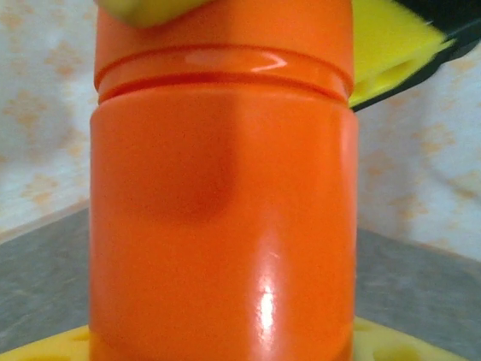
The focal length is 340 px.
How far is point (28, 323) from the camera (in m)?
0.34
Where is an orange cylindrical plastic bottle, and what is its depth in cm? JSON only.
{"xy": [224, 210], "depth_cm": 4.9}
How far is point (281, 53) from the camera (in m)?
0.05
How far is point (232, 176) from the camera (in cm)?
4.9
